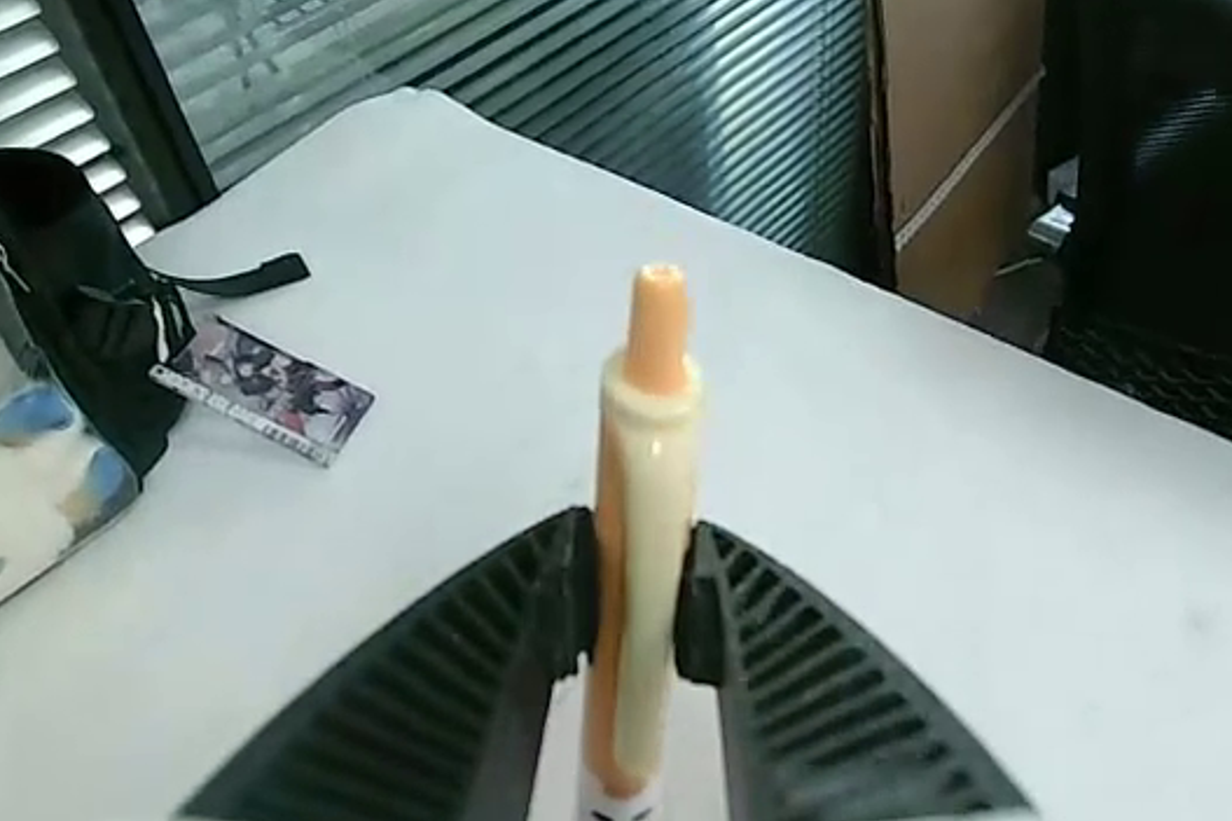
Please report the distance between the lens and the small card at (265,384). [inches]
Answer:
The distance between the lens and the small card at (265,384) is 21.2 inches.
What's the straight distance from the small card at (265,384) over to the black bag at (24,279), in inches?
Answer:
The small card at (265,384) and the black bag at (24,279) sit about 4.8 inches from each other.
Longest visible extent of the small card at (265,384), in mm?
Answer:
End to end, the small card at (265,384) spans about 91 millimeters.
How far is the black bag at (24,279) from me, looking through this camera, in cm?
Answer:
The distance between the lens and the black bag at (24,279) is 44.8 centimeters.
